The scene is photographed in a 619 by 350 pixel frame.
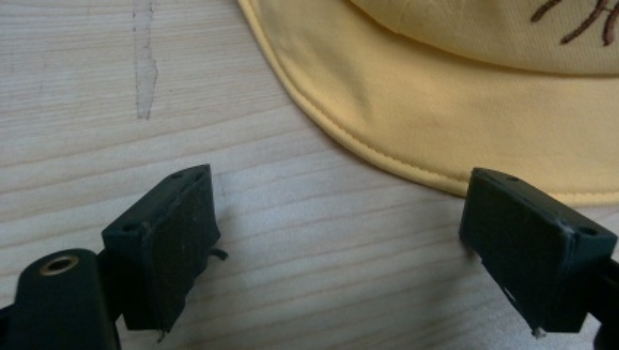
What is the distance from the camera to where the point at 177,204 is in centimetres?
7.1

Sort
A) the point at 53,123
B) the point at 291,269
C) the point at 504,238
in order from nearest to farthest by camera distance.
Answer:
the point at 504,238, the point at 291,269, the point at 53,123

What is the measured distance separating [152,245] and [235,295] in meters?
0.040

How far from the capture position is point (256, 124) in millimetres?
121

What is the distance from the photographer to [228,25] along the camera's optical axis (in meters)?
0.145

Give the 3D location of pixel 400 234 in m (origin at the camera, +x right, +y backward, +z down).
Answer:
(0.029, -0.102, 0.019)

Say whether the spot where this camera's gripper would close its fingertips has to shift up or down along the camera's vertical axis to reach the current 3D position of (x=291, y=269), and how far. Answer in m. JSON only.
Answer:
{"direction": "down", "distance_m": 0.021}

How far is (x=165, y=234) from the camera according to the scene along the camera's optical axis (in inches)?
2.59

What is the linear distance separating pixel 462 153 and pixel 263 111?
0.073m

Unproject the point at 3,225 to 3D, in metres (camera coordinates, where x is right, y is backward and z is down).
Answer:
(-0.099, -0.102, 0.016)

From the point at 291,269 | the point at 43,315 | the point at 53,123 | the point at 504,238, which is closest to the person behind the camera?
the point at 43,315

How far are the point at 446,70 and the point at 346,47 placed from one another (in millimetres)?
32

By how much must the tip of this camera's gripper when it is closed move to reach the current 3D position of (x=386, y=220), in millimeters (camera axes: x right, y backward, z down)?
(16, 10, 8)

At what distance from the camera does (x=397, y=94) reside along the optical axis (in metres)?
0.102

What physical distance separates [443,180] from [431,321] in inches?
1.73

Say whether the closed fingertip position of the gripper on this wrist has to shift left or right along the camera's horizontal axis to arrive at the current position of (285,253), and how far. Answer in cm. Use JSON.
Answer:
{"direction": "left", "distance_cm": 1.7}

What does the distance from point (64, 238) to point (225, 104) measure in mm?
70

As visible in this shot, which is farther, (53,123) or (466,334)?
(53,123)

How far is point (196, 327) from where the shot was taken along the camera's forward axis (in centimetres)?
9.0

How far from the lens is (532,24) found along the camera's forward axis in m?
0.077

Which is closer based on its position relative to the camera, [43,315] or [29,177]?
[43,315]

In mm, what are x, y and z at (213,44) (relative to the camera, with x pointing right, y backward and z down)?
(-42, -140, -58)

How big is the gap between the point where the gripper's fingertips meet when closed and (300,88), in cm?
4.3

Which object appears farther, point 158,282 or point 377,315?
point 377,315

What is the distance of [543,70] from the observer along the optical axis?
0.087 metres

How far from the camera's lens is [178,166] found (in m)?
0.112

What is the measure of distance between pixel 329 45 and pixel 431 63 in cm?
3.5
